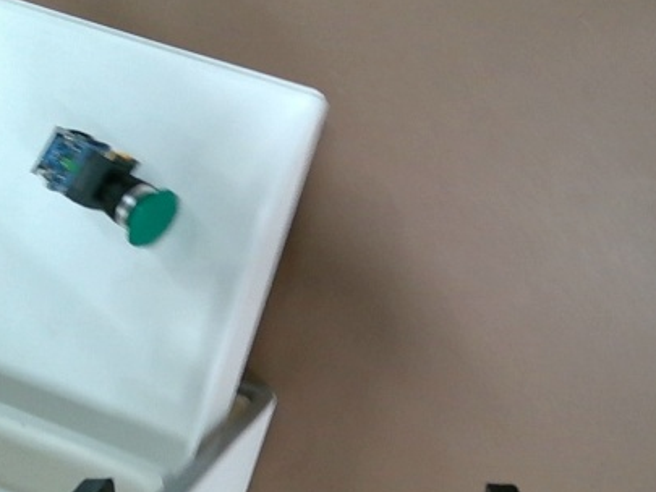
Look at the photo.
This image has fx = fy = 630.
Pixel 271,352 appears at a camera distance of 45 centimetres.
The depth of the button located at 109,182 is 36 centimetres.
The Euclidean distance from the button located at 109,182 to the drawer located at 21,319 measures 12 centimetres.
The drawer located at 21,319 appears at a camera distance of 41 centimetres.
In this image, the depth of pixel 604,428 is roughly 41 centimetres.
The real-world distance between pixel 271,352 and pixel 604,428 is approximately 24 centimetres.
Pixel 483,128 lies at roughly 41 centimetres from the camera.
